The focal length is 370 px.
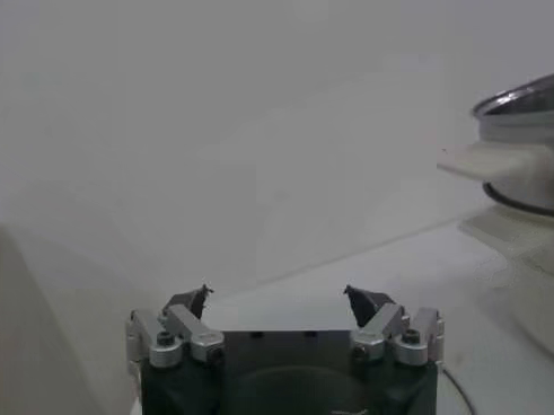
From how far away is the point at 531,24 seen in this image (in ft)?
1.965

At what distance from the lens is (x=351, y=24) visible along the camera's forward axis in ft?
1.866

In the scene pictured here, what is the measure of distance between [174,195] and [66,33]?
0.935 feet

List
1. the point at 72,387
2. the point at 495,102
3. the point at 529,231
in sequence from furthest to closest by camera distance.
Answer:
the point at 72,387
the point at 495,102
the point at 529,231

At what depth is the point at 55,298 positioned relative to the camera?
2.050ft

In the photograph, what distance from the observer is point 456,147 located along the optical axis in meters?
0.633

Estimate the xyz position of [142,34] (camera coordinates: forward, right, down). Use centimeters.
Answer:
(53.7, -19.9, -25.6)

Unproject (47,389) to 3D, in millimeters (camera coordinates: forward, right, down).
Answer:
(668, -431, 342)

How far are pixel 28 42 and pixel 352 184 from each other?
54.1 centimetres

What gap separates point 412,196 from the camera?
0.647 m

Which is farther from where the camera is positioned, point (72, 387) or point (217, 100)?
point (72, 387)

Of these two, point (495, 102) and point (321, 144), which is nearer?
point (495, 102)

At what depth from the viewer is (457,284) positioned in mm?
483

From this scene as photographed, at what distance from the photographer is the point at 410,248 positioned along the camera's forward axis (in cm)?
61.5

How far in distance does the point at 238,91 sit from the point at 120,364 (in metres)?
0.535

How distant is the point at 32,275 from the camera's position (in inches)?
24.01

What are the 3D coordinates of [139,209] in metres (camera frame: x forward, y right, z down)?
(0.602, -0.228, 0.003)

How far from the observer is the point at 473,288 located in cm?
46.7

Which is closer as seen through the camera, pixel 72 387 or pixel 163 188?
pixel 163 188

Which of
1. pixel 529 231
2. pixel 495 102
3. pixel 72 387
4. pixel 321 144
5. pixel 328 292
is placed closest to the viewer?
pixel 529 231

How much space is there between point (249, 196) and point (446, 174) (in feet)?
1.099

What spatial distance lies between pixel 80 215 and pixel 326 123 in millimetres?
429

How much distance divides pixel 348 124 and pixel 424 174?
6.27 inches
